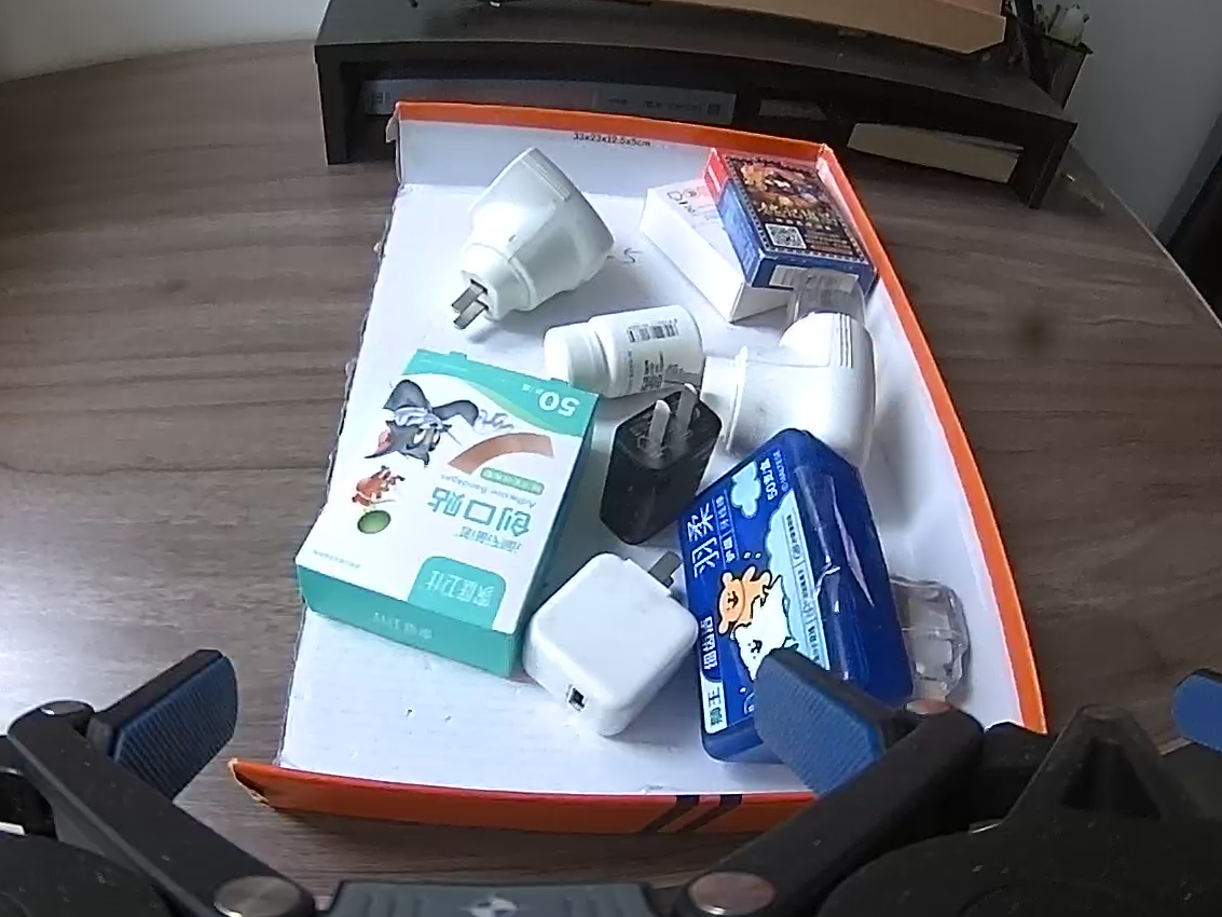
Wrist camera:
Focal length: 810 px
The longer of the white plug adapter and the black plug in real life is the white plug adapter.
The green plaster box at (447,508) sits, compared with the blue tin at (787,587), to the left in the photo.
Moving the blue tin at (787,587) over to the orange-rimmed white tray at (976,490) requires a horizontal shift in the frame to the right.
